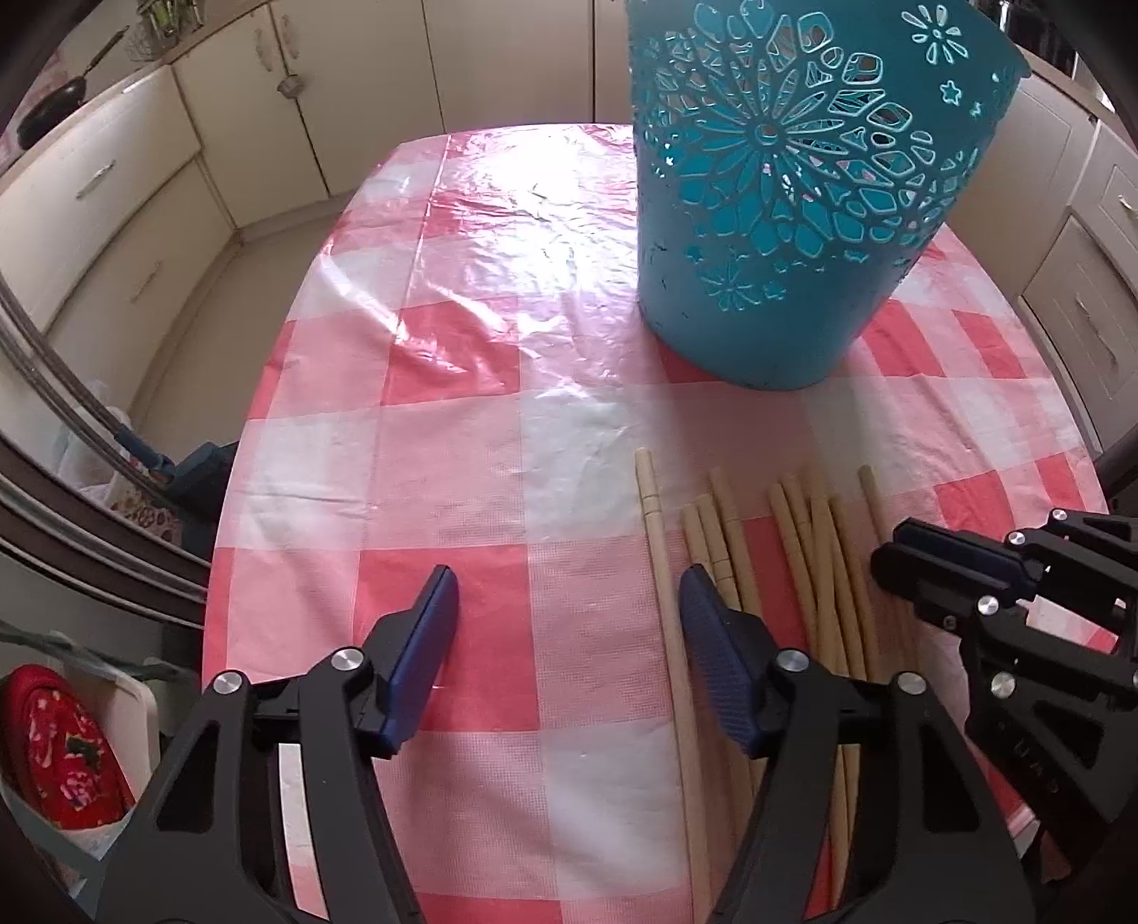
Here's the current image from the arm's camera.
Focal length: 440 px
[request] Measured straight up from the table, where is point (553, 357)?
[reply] approximately 0.0 centimetres
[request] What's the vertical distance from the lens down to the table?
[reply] approximately 12.7 centimetres
